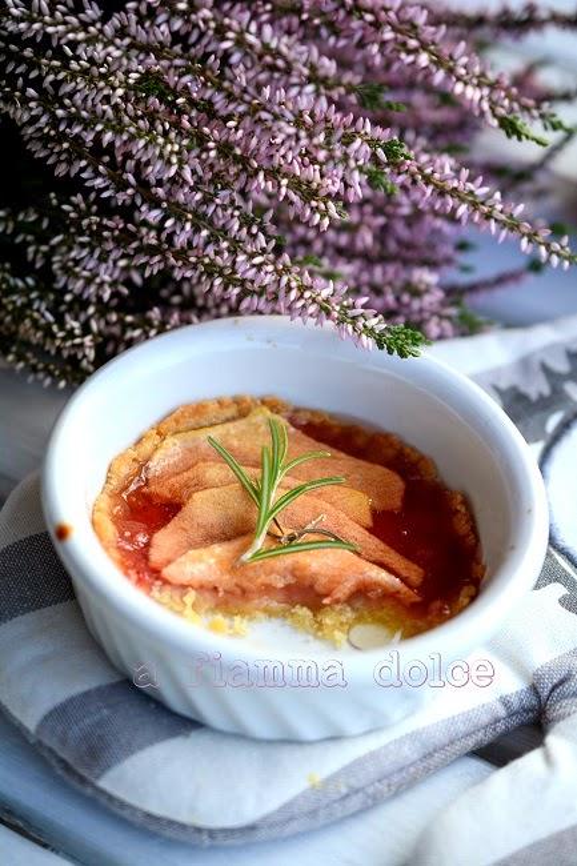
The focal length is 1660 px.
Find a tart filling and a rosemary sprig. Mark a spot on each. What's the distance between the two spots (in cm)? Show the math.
Tart filling: at (301, 584), depth ~ 33.6 cm
Rosemary sprig: at (277, 505), depth ~ 33.8 cm
Offset in the image plane ~ 1.7 cm
Depth offset = 33.8 - 33.6 = 0.2 cm
Total distance = sqrt(offset in the image plane**2 + depth offset**2) = sqrt(1.7**2 + 0.2**2) = 1.7 cm
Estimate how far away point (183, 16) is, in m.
0.349
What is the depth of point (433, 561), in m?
0.351
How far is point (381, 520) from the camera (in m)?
0.358
